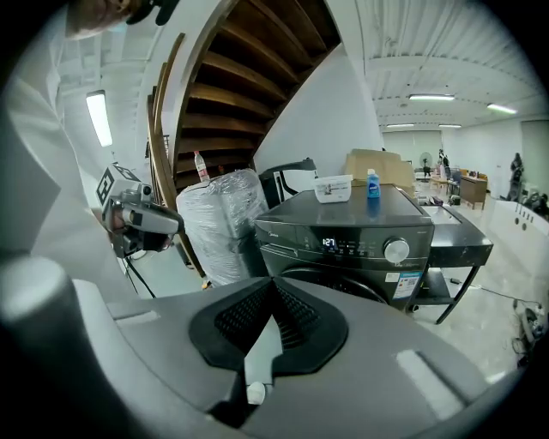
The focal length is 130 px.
farther from lens, the spot at pixel 306,225 or the spot at pixel 345,155 ... spot at pixel 345,155
estimated 3D distance, the spot at pixel 308,171 to the spot at pixel 368,183 (m) ... 0.90
straight-line distance the spot at pixel 205,283 to the spot at pixel 256,145 (m) ... 2.01
